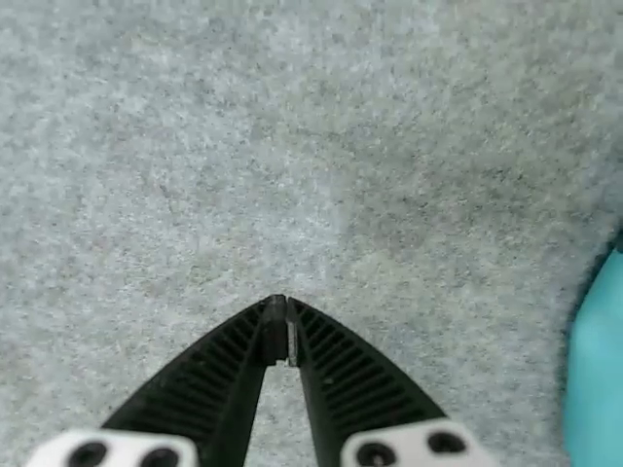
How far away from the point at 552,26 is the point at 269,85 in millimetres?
90

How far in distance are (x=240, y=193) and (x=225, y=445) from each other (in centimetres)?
9.2

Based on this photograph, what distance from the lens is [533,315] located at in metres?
0.17

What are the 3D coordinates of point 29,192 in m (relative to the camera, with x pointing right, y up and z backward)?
(-0.098, 0.013, -0.160)

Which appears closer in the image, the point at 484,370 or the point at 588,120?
the point at 588,120

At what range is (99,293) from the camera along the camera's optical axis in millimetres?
172

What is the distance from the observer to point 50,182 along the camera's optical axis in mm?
159

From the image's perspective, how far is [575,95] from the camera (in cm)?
14.3

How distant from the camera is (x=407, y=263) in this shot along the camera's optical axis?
164 mm

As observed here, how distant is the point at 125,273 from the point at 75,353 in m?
0.04

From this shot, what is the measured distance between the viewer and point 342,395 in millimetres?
88

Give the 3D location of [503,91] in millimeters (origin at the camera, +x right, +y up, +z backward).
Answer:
(66, 44, -144)

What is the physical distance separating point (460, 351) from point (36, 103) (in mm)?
179

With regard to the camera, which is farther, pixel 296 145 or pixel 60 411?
pixel 60 411

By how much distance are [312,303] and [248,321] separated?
5.8cm

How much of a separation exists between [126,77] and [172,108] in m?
0.02

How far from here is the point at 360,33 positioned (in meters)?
0.14

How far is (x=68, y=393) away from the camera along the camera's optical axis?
189mm

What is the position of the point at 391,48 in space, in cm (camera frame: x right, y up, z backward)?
(2.9, 5.7, -14.1)

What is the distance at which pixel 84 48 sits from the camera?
144 millimetres
